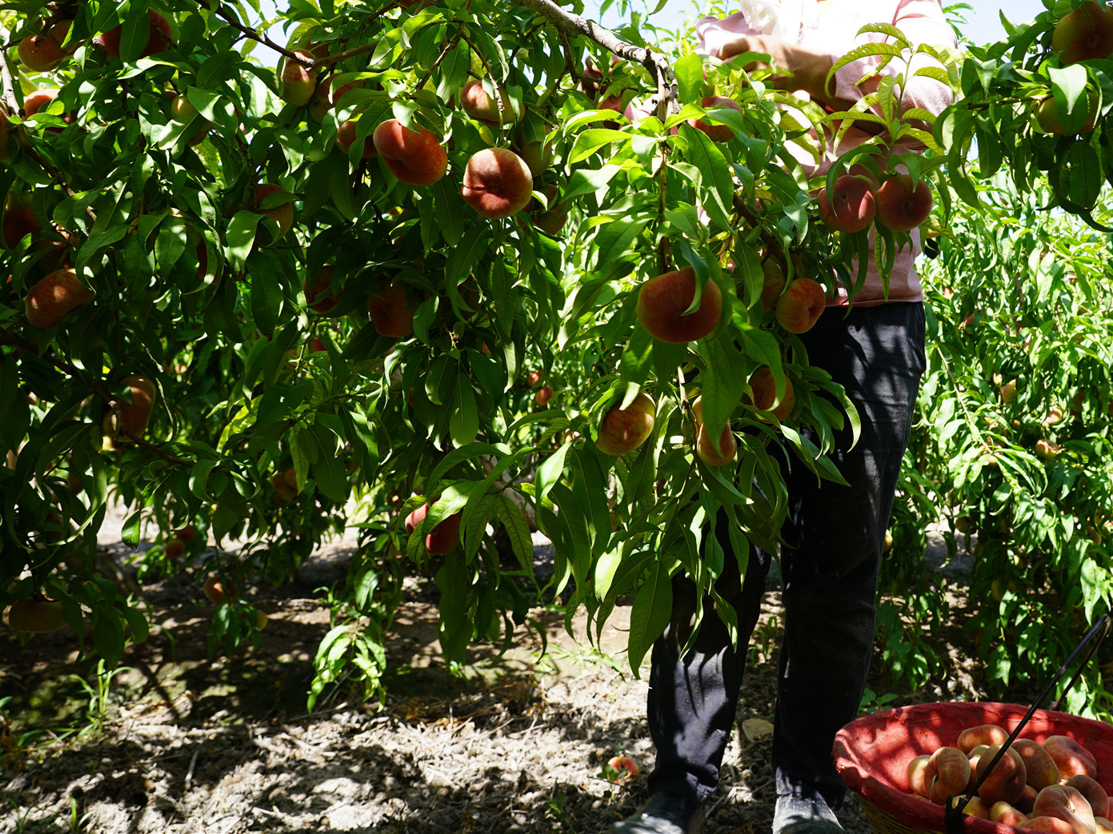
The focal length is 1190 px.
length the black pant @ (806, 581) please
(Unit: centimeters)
92 centimeters
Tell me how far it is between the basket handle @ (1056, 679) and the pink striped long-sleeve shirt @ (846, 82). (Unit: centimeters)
94 centimeters
